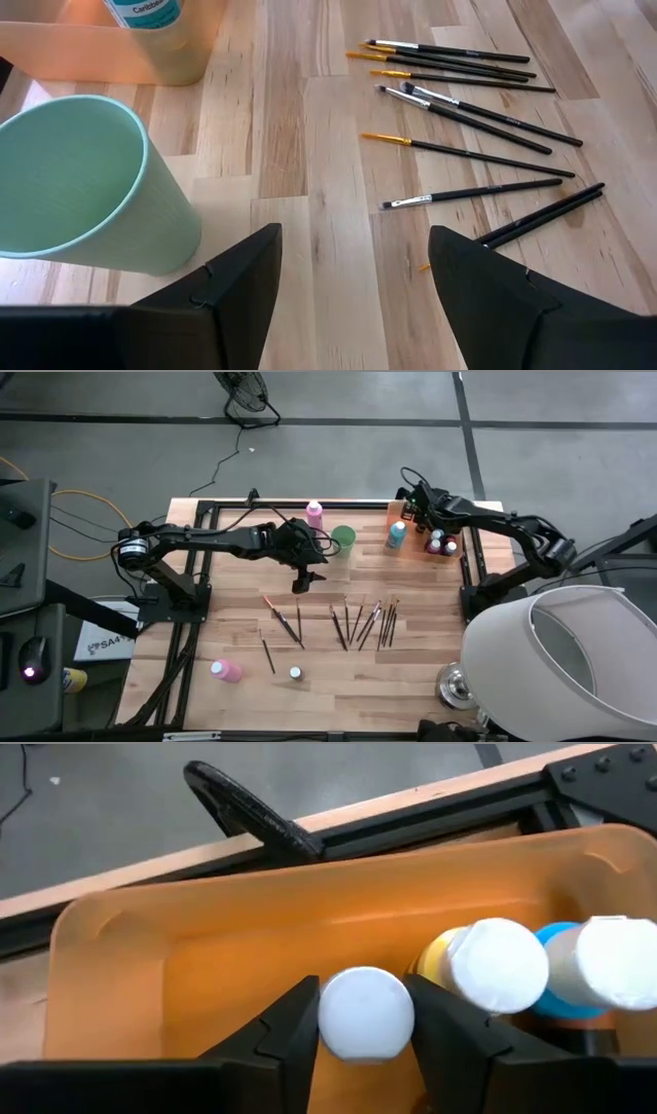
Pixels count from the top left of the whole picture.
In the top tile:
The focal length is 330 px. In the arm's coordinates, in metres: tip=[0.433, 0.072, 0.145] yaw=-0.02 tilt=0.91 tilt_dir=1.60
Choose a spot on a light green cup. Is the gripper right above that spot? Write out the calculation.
Light green cup: pixel (83, 185)
Spot straight below the gripper: (357, 320)
Error right in the picture ≈ -0.162 m
Error up in the picture ≈ 0.063 m
Picture right, in the arm's axes = (cos(yaw), sin(yaw)) = (cos(-0.02), sin(-0.02)) = (1.000, -0.020)
Picture up, in the arm's axes = (-sin(yaw), cos(yaw)) = (0.020, 1.000)
Move = error right × picture right + error up × picture up = -0.162 × (1.000, -0.020) + 0.063 × (0.020, 1.000) = (-0.161, 0.066) m
Target = tip + move = (0.433, 0.072) + (-0.161, 0.066) = (0.272, 0.138) m
Distance to move = √((-0.161)² + 0.066²) = 0.174 m
Lined up (within 0.02 m)? 0.174 ≥ 0.02, so no
